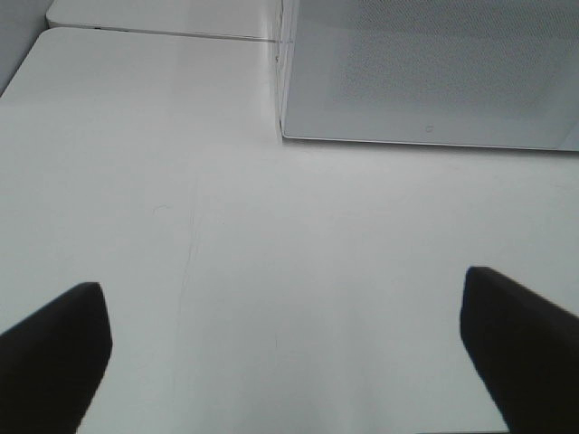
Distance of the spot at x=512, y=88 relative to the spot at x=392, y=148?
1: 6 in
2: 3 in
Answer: 1
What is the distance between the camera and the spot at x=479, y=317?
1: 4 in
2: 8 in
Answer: 1
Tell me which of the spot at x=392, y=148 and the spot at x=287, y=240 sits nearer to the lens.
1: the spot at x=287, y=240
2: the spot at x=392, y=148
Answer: 1
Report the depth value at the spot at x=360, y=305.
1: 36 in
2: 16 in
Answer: 2
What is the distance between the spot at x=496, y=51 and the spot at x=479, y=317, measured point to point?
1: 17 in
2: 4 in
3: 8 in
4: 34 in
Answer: 1
